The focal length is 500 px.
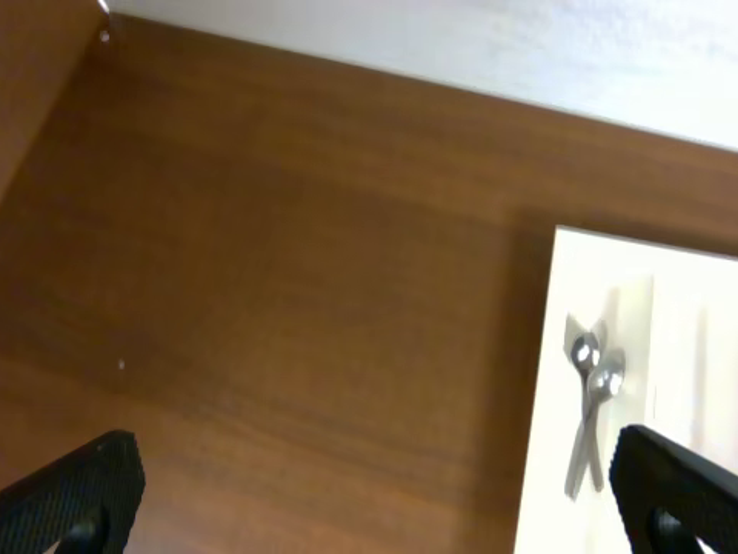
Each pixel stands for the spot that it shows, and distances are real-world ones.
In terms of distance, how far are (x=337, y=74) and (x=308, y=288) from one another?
10.17 inches

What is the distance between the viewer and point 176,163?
56.0cm

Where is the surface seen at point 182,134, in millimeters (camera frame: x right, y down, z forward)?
(-212, -161, 570)

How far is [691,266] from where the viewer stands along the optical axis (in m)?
0.43

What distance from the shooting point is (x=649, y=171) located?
20.38 inches

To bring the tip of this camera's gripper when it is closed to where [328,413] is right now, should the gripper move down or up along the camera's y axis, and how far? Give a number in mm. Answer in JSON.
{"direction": "down", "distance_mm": 93}

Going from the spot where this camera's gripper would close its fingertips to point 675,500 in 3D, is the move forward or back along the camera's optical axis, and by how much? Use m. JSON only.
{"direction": "back", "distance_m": 0.020}

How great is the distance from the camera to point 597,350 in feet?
1.50

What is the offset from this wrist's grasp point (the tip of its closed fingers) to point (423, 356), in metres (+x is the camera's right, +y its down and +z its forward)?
(0.051, 0.042, 0.382)

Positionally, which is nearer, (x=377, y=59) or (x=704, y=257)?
(x=704, y=257)

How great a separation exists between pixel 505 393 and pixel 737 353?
0.20 m

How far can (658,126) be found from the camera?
1.720 feet

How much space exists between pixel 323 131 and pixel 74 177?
284mm

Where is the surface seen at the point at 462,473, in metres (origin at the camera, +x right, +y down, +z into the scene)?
(0.084, 0.176, 0.444)

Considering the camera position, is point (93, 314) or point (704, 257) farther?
point (93, 314)

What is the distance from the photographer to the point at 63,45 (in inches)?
23.11

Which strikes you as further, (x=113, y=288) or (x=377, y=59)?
(x=377, y=59)

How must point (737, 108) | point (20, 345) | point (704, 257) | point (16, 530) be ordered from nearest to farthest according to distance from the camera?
point (16, 530) < point (704, 257) < point (737, 108) < point (20, 345)

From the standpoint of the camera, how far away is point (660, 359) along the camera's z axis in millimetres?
460

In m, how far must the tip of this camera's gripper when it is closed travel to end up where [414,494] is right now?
0.38

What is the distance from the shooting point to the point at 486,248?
505 mm

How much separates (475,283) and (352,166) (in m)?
0.18

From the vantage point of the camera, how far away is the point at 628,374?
437mm

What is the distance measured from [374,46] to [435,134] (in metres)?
0.12

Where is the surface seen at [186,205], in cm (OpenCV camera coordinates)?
(-19.6, -7.7, 54.3)

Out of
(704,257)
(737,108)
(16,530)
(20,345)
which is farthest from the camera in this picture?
(20,345)

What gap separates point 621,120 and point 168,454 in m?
0.57
